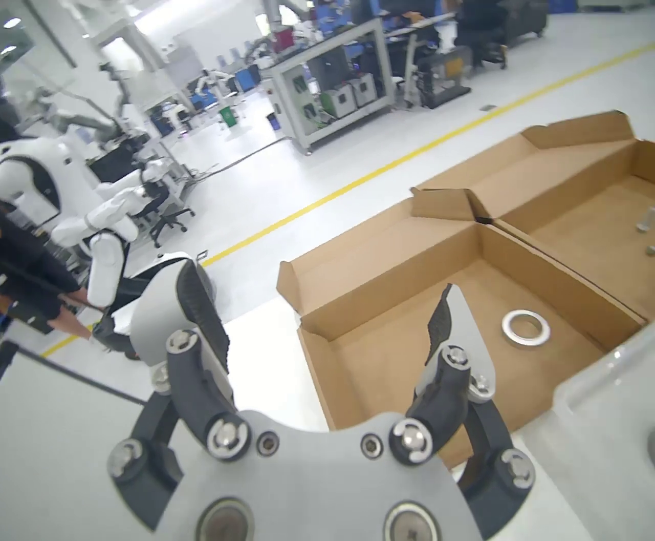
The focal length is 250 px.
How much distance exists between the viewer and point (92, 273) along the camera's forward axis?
4.286ft

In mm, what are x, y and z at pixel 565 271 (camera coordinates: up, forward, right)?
(3, 266, 283)

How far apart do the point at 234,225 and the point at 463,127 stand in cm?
223.2

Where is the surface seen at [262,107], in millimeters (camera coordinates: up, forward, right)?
(3477, 5015, -1173)

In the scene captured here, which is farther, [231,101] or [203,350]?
[231,101]

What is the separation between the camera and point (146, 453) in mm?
62

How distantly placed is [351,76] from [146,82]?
4.834m

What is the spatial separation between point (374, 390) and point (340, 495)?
298 mm

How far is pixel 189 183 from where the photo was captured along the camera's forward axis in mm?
3674

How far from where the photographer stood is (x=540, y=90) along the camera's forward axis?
2035mm

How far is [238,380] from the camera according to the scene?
0.418m

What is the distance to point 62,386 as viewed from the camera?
42.7 cm

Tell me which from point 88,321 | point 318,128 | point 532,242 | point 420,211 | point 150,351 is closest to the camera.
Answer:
point 150,351

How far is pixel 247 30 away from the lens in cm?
458.9

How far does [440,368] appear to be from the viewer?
77 millimetres

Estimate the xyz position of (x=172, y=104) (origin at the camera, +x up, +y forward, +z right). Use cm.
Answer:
(389.2, 540.9, -337.0)

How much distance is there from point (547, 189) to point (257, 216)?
219.9cm

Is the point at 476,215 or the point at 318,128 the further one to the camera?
the point at 318,128

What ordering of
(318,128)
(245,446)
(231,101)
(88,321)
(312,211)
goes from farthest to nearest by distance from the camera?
1. (231,101)
2. (318,128)
3. (88,321)
4. (312,211)
5. (245,446)

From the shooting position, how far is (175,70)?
498.1 cm

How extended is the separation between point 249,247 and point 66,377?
63.47 inches

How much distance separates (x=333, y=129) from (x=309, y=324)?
2.934 m
